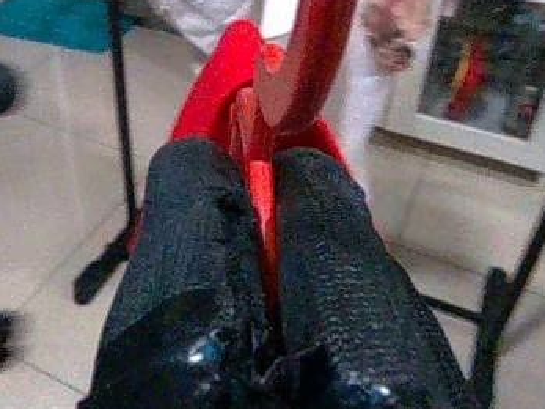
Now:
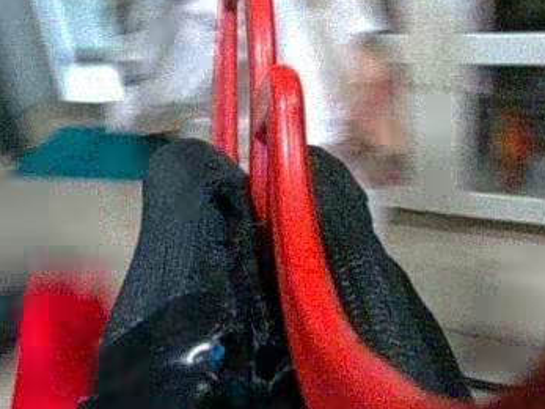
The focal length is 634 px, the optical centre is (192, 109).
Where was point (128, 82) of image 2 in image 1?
out of view
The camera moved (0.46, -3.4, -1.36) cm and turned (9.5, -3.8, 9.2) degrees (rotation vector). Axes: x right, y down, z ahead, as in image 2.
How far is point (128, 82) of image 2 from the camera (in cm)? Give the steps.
In image 1: out of view, so can't triangulate
Depth by eye: about 93.6 cm
